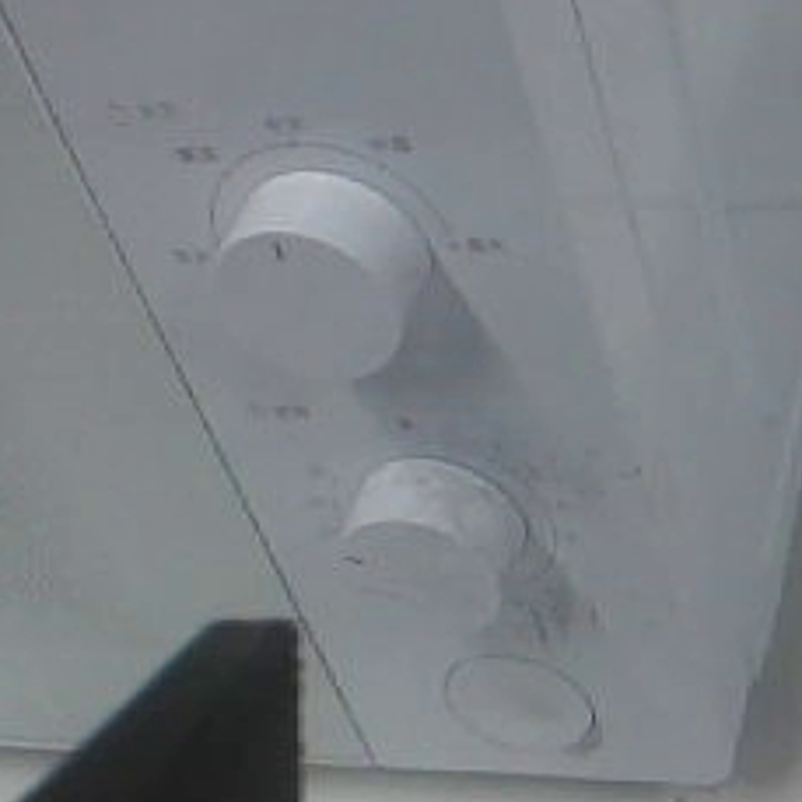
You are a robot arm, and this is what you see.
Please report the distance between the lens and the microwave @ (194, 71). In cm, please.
30.2 cm.
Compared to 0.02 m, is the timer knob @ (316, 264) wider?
yes
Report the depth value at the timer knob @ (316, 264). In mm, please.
Looks like 305 mm.
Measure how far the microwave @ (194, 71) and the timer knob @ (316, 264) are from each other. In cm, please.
That's roughly 3.9 cm.
